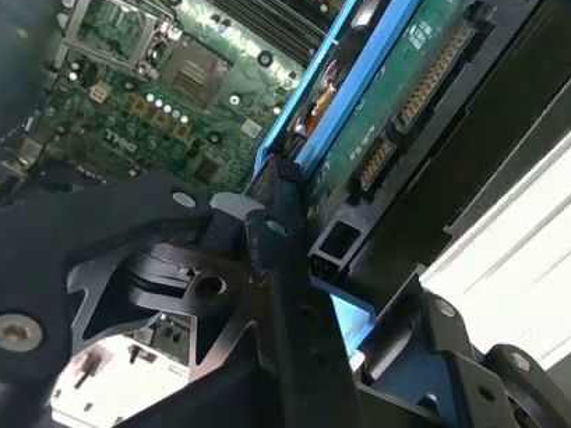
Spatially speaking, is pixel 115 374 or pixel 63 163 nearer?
pixel 63 163

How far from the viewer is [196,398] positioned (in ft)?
0.241

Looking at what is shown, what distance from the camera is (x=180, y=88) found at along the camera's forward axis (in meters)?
0.422

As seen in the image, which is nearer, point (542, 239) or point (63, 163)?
point (63, 163)

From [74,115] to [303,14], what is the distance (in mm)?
196

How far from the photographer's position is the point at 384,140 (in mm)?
112

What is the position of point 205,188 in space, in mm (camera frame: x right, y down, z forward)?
(-66, -20, 465)

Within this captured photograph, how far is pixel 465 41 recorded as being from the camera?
0.102 meters

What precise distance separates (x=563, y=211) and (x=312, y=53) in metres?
0.257

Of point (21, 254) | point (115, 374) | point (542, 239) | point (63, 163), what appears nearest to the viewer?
point (21, 254)

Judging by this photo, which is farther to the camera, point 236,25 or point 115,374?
point 115,374

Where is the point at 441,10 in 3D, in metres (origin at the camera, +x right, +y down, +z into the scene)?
(0.030, -0.039, 0.109)

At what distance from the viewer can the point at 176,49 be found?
40.6 centimetres

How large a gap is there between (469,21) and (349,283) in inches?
2.31

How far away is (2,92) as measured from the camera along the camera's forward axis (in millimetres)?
358

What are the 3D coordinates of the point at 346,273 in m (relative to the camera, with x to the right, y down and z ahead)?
(0.014, 0.014, 0.123)

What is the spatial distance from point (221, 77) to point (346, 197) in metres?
0.319

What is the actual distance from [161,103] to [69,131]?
3.33 inches

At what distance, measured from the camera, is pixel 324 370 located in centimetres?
7.9

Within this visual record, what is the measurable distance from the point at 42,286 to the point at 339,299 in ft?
0.212

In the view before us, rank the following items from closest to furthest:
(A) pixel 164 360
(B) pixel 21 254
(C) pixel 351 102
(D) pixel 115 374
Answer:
(B) pixel 21 254, (C) pixel 351 102, (A) pixel 164 360, (D) pixel 115 374

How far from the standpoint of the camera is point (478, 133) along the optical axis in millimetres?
108

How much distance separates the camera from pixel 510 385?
0.110m
